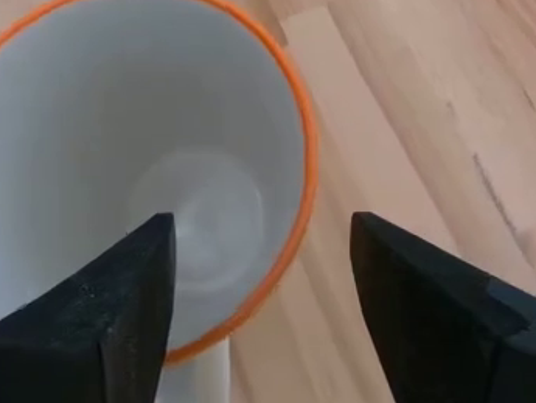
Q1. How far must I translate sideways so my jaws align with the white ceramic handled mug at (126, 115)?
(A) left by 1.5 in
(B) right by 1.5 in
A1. A

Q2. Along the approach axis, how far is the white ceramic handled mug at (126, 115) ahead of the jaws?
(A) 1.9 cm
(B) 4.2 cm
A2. B

